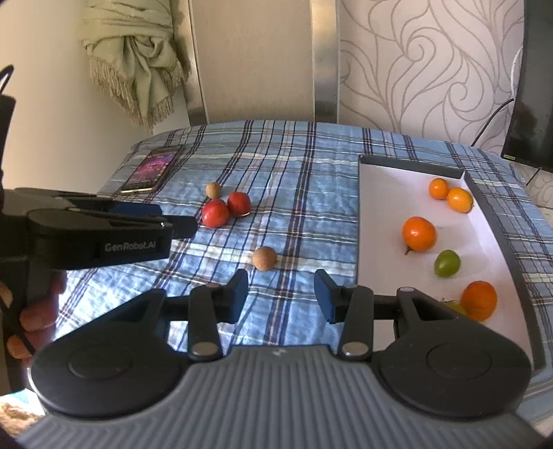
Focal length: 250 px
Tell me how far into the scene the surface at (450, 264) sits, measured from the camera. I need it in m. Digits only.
0.203
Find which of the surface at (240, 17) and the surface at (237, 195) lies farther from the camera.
surface at (240, 17)
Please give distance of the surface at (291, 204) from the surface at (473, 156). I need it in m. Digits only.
0.402
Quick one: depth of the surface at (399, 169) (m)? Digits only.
0.340
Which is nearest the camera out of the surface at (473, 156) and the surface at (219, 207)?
surface at (219, 207)
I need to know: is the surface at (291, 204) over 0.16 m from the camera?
yes
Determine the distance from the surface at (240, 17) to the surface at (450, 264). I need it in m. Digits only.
0.606
